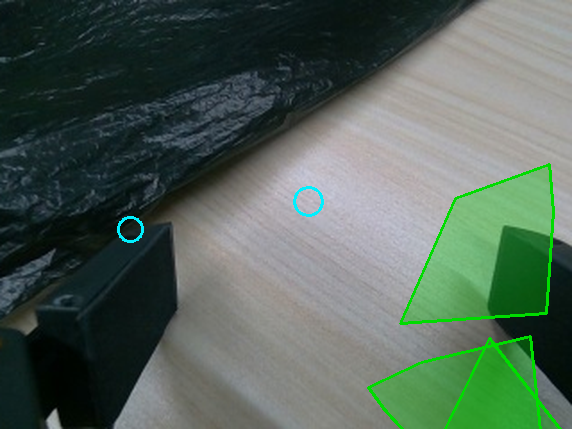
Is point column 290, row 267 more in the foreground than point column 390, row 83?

Yes.

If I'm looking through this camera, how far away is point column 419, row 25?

16.4 cm.

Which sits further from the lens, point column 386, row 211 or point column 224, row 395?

Point column 386, row 211.

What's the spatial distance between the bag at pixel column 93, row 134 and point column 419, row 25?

13.6 cm.

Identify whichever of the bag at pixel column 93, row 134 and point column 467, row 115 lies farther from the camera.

Point column 467, row 115.

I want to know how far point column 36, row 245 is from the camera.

10.1 cm.

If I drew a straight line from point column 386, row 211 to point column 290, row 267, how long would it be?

3.9 cm.

